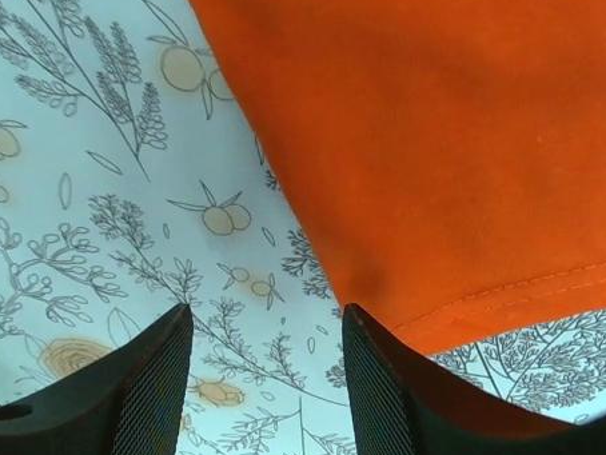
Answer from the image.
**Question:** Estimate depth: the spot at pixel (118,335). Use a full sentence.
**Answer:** In camera coordinates, the spot at pixel (118,335) has a depth of 19.7 centimetres.

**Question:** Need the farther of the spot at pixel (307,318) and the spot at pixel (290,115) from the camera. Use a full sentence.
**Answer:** Ranking the spot at pixel (307,318) and the spot at pixel (290,115) by depth, the farther comes out as the spot at pixel (307,318).

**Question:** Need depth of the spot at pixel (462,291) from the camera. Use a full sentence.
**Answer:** In this image, the depth of the spot at pixel (462,291) is roughly 16.2 centimetres.

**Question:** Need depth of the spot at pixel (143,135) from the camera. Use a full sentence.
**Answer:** By my estimate, the spot at pixel (143,135) is 14.1 centimetres from the camera.

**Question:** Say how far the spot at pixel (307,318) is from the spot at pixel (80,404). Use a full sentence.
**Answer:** The straight-line distance between the spot at pixel (307,318) and the spot at pixel (80,404) is 11.5 centimetres.

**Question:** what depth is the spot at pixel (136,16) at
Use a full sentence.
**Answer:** In this image, the depth of the spot at pixel (136,16) is roughly 12.2 centimetres.

